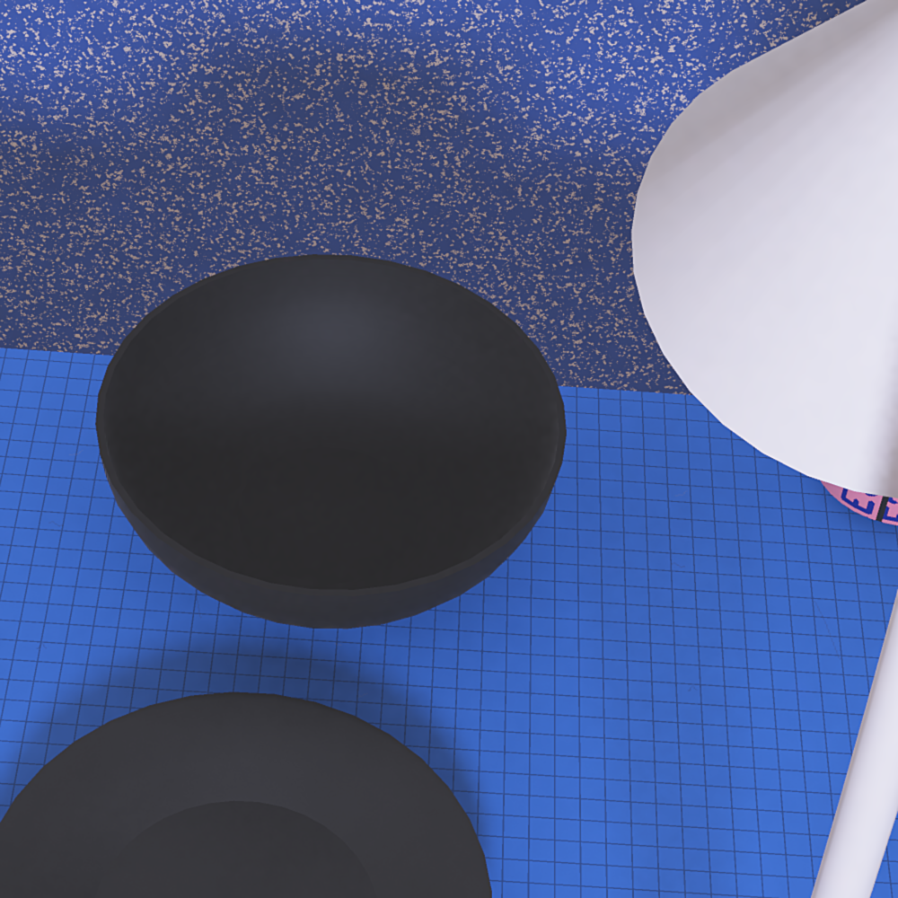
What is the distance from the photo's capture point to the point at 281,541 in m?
0.96

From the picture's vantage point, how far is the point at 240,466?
3.242 feet

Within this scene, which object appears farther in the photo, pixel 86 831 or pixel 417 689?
pixel 417 689

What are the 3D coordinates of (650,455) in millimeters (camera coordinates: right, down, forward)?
(86, 3, 1015)

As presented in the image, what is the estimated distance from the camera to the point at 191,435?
3.226 ft

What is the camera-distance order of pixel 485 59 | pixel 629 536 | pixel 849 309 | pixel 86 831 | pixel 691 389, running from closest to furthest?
pixel 849 309
pixel 691 389
pixel 86 831
pixel 629 536
pixel 485 59

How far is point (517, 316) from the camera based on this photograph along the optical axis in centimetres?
148.6

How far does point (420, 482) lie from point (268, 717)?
0.472ft

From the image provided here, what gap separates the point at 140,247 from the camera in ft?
4.77

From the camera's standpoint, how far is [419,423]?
3.289 ft

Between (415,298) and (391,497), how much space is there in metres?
0.09

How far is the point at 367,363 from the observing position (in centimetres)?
101.0

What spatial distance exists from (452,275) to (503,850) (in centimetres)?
64.1

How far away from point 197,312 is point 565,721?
0.23 meters

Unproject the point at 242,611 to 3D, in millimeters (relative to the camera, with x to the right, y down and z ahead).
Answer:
(-78, 61, 899)

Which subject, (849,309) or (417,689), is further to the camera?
(417,689)

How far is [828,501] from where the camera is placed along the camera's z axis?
39.52 inches
